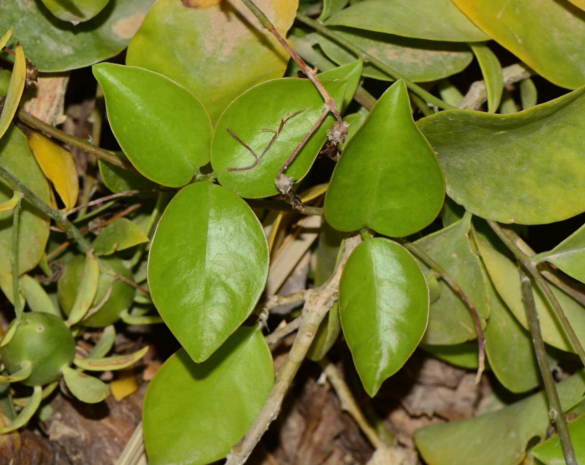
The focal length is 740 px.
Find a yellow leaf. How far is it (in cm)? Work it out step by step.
Pixel: (57, 166)
Opposite edges: (35, 131), (77, 201)
Span in the image = sqrt((77 - 35)^2 + (201 - 131)^2) = 82 px
Actual span: about 2.8 cm
Depth = focal length * actual span / span in the image = 740 * 2.8 / 82 = 25.3 cm
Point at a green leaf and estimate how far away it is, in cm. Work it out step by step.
Pixel: (207, 265)
Opposite edges: (199, 360), (213, 185)
Span in the image = sqrt((213 - 199)^2 + (360 - 185)^2) = 176 px
Actual span: about 5.1 cm
Depth = focal length * actual span / span in the image = 740 * 5.1 / 176 = 21.4 cm
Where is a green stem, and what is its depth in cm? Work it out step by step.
Pixel: (374, 61)
Opposite edges: (296, 13), (456, 107)
Span in the image = sqrt((456 - 296)^2 + (107 - 13)^2) = 186 px
Actual span: about 6.4 cm
Depth = focal length * actual span / span in the image = 740 * 6.4 / 186 = 25.5 cm
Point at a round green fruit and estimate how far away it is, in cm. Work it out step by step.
Pixel: (105, 280)
Opposite edges: (59, 279), (133, 299)
Span in the image = sqrt((133 - 59)^2 + (299 - 279)^2) = 77 px
Actual span: about 2.7 cm
Depth = focal length * actual span / span in the image = 740 * 2.7 / 77 = 25.9 cm
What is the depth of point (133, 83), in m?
0.213
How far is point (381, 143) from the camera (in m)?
0.214
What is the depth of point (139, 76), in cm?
21.3
